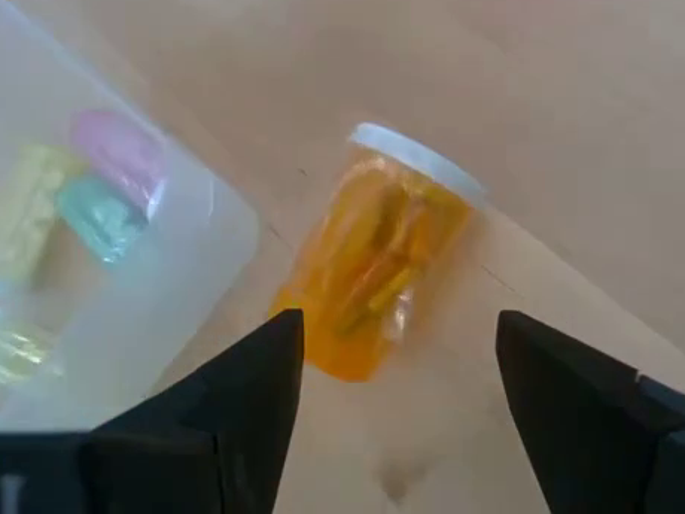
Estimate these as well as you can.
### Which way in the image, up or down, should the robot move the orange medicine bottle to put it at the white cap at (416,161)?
up

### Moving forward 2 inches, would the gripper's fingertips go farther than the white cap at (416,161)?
Yes.

